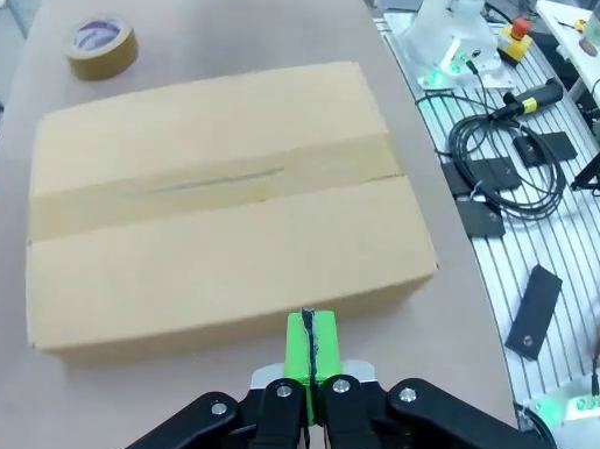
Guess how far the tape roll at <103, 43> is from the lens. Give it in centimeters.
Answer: 52 centimeters
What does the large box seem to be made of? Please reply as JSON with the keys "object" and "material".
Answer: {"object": "large box", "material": "cardboard"}
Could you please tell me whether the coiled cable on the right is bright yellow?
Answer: No, the coiled cable on the right is black.
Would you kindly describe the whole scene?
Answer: A large closed box sits on a plain, light brownish surface, with a roll of tape near its upper left corner. On the right, a grooved metal surface holds a coiled cable, several dark flat pieces and a white base with green lights. Black gripper parts with a bright green piece between them reach in from the bottom edge.
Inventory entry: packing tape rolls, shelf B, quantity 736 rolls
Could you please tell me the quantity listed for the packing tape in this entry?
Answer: The listed quantity is 736 rolls.
